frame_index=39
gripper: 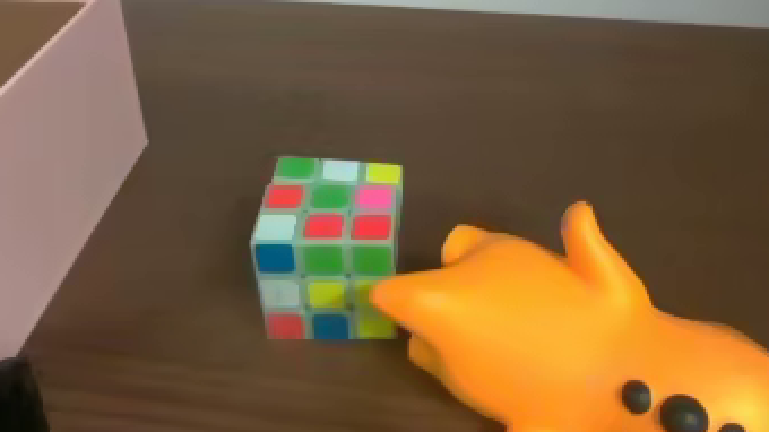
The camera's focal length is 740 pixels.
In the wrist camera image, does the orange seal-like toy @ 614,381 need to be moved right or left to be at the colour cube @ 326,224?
left
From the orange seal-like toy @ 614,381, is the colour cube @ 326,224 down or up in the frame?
up
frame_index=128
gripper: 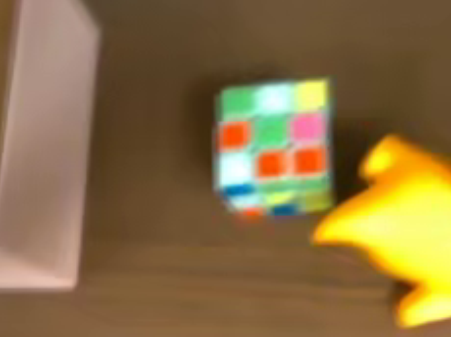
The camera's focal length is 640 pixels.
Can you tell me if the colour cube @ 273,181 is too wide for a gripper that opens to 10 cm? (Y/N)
N
